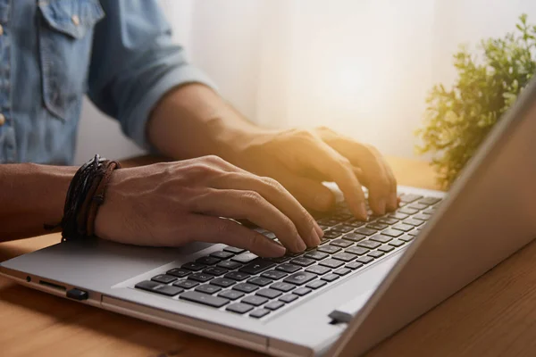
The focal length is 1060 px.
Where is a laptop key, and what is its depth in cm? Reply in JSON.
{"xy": [204, 299], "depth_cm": 71.8}
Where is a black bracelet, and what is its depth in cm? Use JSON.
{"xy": [81, 198], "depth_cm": 87.3}
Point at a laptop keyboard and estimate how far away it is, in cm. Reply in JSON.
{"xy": [293, 271], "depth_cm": 77.7}
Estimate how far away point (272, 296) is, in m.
0.722
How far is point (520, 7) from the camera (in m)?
1.283
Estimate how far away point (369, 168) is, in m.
1.023
